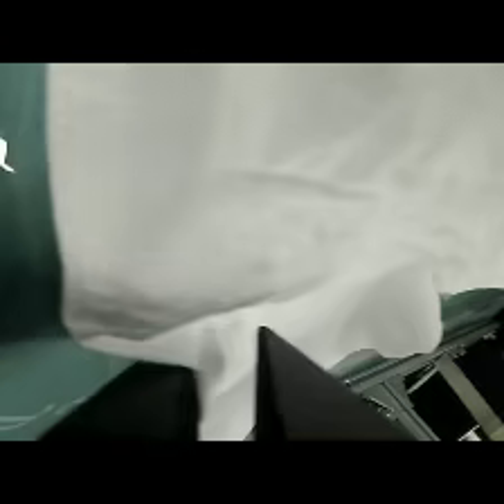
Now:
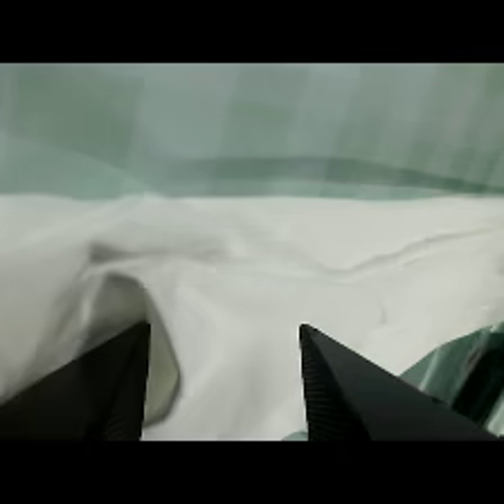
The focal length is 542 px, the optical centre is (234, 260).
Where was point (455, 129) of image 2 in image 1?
out of view
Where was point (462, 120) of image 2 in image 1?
out of view
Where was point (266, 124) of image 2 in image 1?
out of view
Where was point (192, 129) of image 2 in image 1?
out of view
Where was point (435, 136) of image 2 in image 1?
out of view
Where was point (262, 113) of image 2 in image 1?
out of view
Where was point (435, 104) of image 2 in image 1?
out of view
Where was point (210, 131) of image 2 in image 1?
out of view
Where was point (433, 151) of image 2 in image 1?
out of view
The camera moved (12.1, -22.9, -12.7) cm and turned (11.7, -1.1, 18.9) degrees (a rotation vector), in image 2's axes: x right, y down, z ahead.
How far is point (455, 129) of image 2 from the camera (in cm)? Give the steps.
In image 1: out of view, so can't triangulate
Estimated depth ≈ 35.1 cm
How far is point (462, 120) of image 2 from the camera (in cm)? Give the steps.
In image 1: out of view, so can't triangulate
Estimated depth ≈ 35.2 cm
